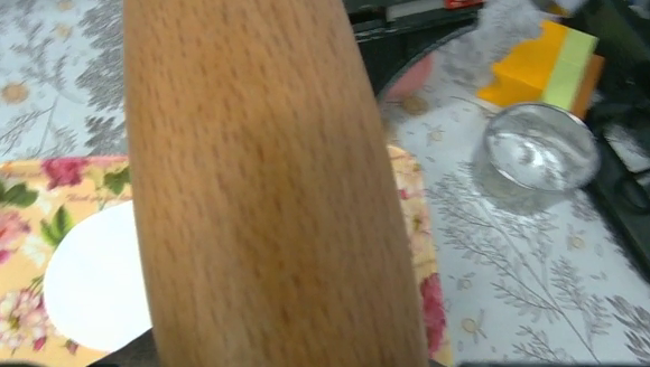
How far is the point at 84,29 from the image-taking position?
386 mm

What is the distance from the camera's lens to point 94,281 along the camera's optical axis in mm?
290

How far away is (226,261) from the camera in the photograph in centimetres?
6.1

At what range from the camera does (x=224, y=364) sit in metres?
0.058

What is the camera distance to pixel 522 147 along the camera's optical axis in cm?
36.8

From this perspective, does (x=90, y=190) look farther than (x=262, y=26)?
Yes

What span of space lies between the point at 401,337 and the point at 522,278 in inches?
11.26

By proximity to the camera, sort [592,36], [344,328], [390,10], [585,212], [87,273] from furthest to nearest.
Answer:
[592,36]
[585,212]
[87,273]
[390,10]
[344,328]

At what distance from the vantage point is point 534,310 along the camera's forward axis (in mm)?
313

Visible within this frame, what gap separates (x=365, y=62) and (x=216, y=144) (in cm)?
23.4

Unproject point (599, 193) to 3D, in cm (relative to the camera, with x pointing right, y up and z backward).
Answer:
(18.0, -0.7, -34.1)

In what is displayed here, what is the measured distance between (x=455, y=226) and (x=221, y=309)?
0.959ft

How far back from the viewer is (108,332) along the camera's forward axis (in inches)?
10.85

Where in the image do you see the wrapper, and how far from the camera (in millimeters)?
[91, 278], 290 millimeters

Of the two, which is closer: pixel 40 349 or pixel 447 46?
pixel 40 349

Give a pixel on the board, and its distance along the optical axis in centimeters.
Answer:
(274, 170), 6.5 centimeters

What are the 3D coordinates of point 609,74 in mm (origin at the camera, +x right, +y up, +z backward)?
(199, 76, -372)

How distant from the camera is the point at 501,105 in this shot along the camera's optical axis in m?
0.382

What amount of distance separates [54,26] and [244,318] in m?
0.417
